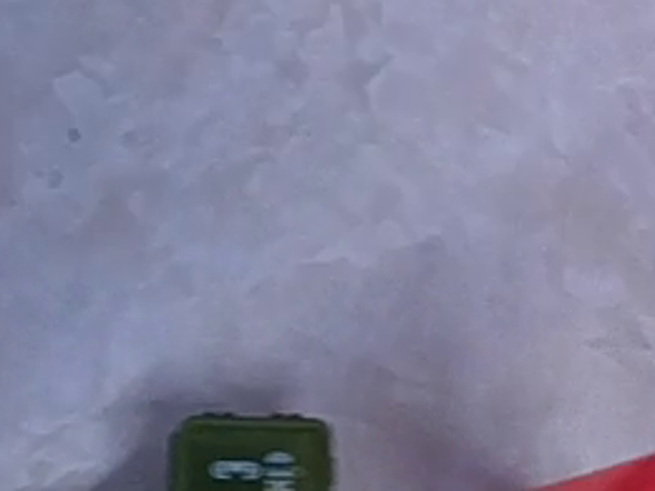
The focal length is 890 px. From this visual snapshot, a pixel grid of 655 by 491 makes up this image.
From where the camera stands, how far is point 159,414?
24.6 centimetres

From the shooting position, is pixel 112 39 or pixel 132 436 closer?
pixel 132 436

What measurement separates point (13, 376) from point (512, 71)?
20.8 centimetres

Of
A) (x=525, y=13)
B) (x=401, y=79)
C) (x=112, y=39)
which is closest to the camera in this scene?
(x=112, y=39)

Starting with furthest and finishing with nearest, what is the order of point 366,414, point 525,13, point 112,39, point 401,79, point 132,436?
point 525,13 → point 401,79 → point 112,39 → point 366,414 → point 132,436

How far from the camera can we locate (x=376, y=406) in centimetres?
26.4

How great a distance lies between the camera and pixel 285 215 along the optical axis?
0.279 m

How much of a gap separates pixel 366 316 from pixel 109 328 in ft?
0.256

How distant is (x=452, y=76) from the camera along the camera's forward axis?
31.8cm

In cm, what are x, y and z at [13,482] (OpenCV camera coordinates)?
(-8.4, 6.6, 22.7)

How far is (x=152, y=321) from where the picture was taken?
0.837 ft

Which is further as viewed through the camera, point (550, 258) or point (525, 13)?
point (525, 13)

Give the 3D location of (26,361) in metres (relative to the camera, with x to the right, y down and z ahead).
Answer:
(-0.084, 0.034, 0.240)

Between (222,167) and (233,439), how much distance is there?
0.307 ft

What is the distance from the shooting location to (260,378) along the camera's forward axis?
0.258 m

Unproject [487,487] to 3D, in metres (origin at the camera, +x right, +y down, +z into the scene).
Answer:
(0.050, 0.074, 0.264)

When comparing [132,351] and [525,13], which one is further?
[525,13]

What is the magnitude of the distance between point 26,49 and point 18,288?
83mm

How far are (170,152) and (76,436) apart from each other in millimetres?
94

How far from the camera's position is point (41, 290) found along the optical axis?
0.815ft

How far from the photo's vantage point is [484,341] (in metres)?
0.283

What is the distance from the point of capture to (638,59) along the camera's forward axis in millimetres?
350

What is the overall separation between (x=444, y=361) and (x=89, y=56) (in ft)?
0.495
